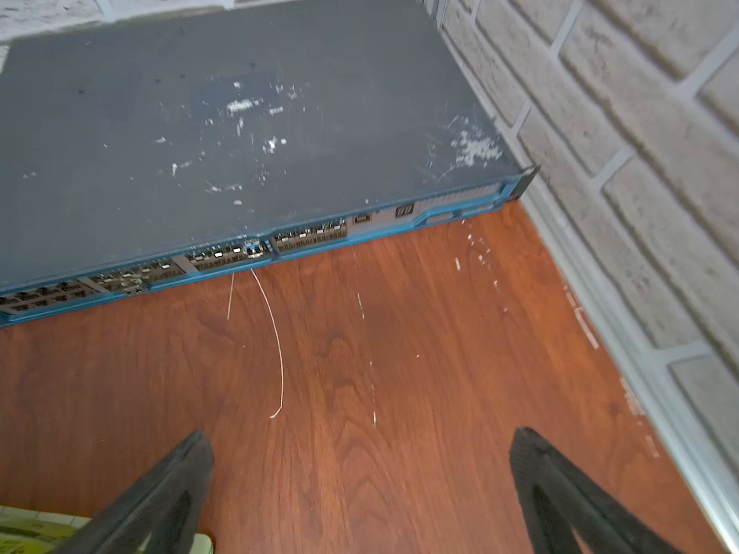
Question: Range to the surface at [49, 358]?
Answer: 23.5 centimeters

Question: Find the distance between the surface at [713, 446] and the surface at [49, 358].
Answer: 49.6 centimeters

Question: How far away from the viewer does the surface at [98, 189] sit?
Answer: 24.8 centimeters

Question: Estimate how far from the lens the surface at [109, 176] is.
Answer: 25.5 centimeters

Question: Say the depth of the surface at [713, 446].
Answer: 22.9 centimeters

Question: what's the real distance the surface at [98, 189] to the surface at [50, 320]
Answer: 10.6 centimeters

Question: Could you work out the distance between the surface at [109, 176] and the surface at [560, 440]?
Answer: 40.3 centimeters

